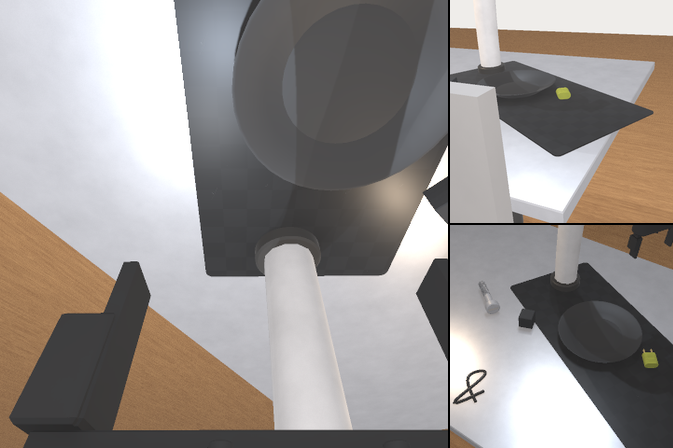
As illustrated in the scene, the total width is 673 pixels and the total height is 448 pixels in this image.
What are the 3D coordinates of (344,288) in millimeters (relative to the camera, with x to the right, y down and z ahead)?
(197, 105, 507)

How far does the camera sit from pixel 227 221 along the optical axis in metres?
0.41

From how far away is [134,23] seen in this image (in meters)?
0.27

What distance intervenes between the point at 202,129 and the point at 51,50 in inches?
5.64

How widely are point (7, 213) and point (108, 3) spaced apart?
132.4cm

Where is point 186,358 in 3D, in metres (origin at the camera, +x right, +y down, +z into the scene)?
(-0.240, 0.890, 2.159)

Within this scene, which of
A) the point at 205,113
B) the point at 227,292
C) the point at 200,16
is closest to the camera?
the point at 200,16

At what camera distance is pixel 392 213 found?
1.292 feet

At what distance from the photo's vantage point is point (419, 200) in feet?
1.24

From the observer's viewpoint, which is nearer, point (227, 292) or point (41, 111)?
point (41, 111)

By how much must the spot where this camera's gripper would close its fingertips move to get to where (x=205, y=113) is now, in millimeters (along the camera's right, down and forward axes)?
(-38, -127, 209)

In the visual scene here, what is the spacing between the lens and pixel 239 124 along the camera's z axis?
11.76 inches

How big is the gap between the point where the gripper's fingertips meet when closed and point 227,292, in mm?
423

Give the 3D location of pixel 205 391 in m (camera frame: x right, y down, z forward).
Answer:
(-0.138, 1.317, 2.543)

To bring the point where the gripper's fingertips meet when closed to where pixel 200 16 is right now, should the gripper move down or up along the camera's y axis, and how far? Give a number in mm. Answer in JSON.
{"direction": "up", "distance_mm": 187}

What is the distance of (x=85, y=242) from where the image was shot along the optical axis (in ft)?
1.49

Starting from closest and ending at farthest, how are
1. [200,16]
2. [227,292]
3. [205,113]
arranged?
1. [200,16]
2. [205,113]
3. [227,292]

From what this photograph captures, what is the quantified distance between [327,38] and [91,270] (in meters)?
1.52

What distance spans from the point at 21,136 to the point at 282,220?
302 mm

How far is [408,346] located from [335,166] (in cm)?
50.3

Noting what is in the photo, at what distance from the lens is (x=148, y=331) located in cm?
193.1

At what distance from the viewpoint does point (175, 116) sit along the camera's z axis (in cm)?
32.5

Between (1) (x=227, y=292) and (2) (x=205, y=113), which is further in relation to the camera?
(1) (x=227, y=292)

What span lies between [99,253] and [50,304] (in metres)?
1.54

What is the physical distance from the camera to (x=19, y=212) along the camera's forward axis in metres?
1.33
